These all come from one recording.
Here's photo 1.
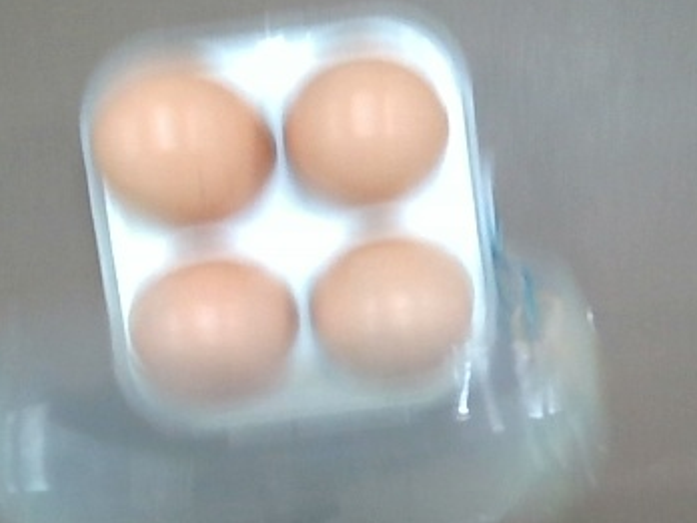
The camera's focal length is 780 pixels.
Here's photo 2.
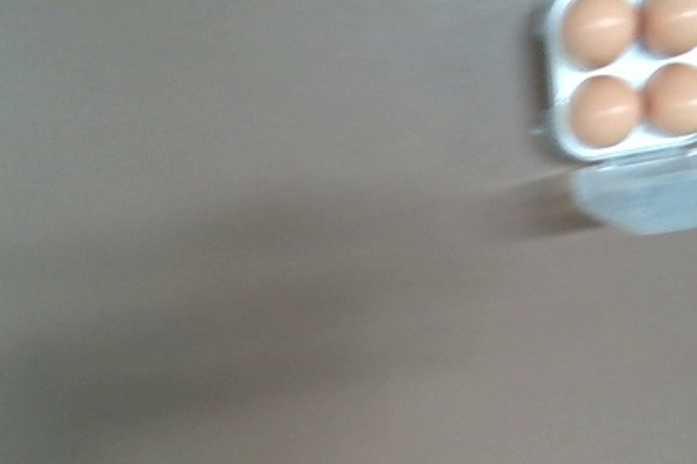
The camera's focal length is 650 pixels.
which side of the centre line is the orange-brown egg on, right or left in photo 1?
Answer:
left
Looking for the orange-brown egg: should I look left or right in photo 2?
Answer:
right
